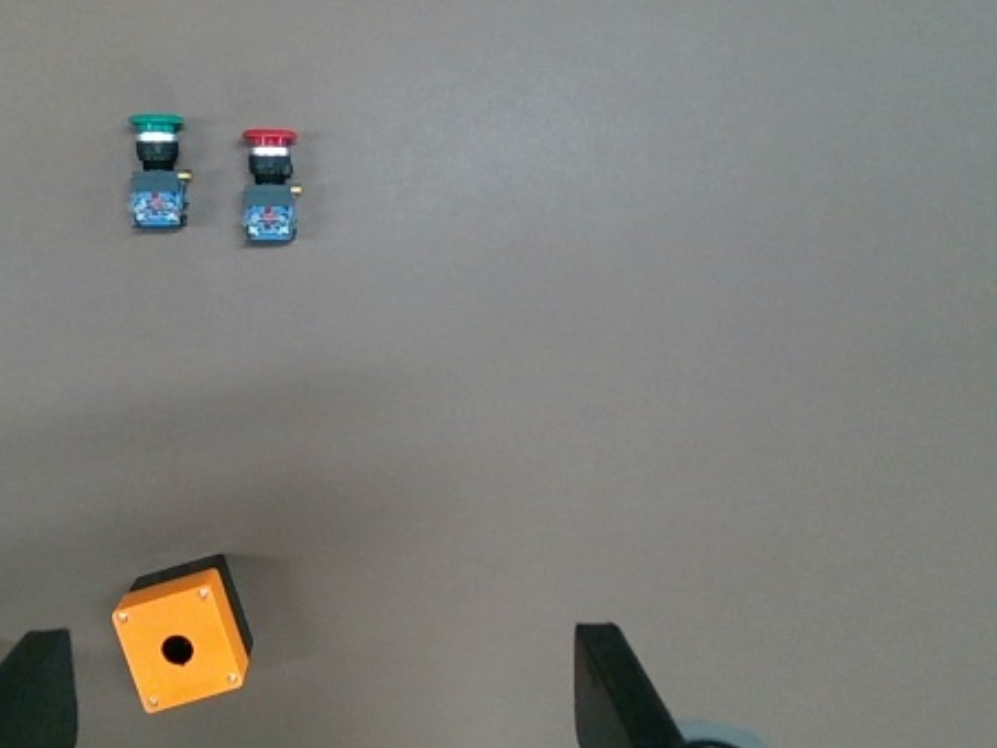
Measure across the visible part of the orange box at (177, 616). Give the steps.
Actual span ~ 9.5 cm
Opposite edges: (162, 570), (204, 695)
Apparent span = sqrt((204 - 162)**2 + (695 - 570)**2) = 132 px
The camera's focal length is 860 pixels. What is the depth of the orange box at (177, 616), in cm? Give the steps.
Depth = focal length * actual span / apparent span = 860 * 9.5 / 132 = 61.9 cm
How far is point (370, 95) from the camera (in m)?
0.615
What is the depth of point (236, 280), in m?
0.628
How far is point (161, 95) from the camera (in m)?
0.613
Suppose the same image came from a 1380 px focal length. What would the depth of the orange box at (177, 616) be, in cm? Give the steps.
Depth = focal length * actual span / apparent span = 1380 * 9.5 / 132 = 99.3 cm
